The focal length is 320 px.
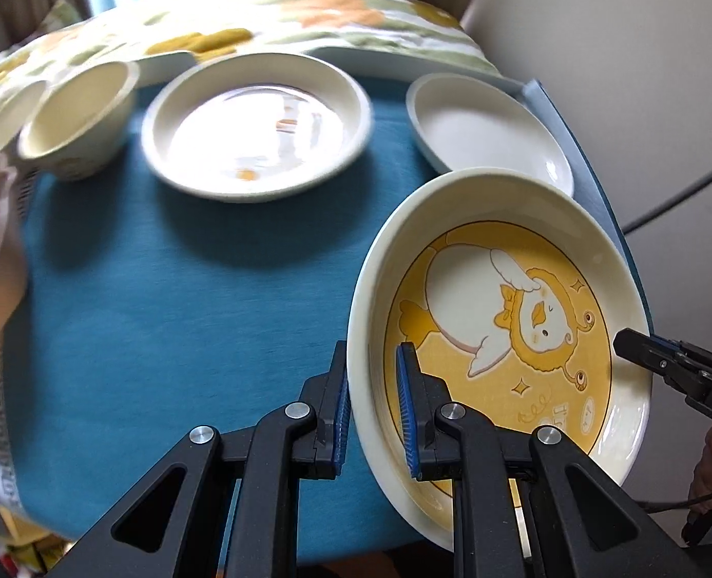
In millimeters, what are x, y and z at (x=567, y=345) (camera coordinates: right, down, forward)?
(120, 34, 150)

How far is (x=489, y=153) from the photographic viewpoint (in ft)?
0.885

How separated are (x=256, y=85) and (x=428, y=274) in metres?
0.237

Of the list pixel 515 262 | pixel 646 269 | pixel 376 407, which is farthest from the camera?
pixel 646 269

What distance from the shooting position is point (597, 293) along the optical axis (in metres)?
0.160

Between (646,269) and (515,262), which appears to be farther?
(646,269)

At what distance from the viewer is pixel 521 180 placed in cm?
14.5

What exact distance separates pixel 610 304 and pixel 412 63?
0.284 m

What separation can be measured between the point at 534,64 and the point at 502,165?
0.767 meters

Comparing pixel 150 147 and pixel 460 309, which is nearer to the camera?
pixel 460 309

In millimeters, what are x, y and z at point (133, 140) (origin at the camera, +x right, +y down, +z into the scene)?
(-195, -123, 201)

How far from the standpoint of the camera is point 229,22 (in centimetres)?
53.1

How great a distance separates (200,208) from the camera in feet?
0.642

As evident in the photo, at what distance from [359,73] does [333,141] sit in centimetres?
11.3

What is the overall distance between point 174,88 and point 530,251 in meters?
0.293

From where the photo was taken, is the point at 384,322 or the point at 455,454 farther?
the point at 384,322

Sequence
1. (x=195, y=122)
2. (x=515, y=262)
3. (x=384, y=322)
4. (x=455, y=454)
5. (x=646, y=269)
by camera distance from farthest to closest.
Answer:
(x=646, y=269)
(x=195, y=122)
(x=515, y=262)
(x=384, y=322)
(x=455, y=454)

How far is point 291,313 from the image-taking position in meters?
0.187

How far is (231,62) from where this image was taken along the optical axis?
0.214 meters

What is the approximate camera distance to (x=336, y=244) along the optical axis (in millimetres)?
208

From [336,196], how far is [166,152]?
0.136m

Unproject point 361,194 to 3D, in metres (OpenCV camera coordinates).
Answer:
(0.003, -0.070, 0.226)

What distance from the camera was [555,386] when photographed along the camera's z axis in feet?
0.463
